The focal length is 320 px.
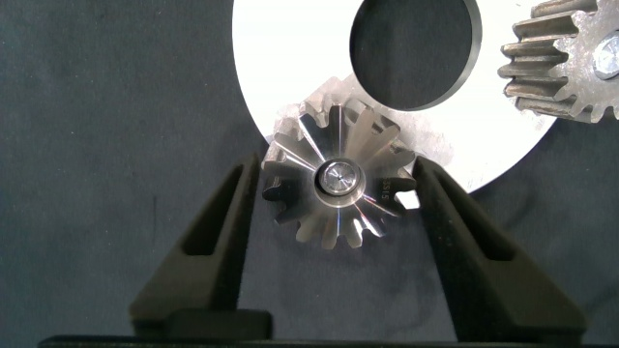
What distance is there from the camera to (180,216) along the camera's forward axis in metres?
0.150

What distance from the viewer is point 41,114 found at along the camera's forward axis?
0.133m

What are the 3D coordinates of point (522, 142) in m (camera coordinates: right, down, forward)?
(0.094, -0.014, 0.138)

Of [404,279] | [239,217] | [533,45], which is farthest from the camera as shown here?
[404,279]

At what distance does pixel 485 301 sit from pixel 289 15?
0.359 ft

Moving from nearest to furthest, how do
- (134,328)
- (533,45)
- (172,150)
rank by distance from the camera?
(134,328) → (533,45) → (172,150)

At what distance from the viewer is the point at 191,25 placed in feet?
0.406

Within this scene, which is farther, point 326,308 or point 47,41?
point 326,308

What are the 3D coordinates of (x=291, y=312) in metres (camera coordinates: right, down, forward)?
(-0.010, 0.076, 0.172)

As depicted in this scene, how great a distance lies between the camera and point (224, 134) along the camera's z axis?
138 mm

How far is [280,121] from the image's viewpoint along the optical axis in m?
0.120

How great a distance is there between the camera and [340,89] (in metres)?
0.122

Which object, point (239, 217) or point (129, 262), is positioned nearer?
point (239, 217)

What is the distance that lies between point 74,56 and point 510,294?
6.63 inches

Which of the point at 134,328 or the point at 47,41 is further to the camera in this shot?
the point at 47,41

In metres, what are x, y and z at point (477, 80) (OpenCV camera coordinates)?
(0.070, -0.039, 0.129)

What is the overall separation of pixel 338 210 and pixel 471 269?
44mm

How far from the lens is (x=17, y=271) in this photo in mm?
156

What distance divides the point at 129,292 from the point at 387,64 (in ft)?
0.554

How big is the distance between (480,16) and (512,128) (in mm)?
48

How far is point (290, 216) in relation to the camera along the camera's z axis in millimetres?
111

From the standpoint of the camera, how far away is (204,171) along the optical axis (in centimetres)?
14.4

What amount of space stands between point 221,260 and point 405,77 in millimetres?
103
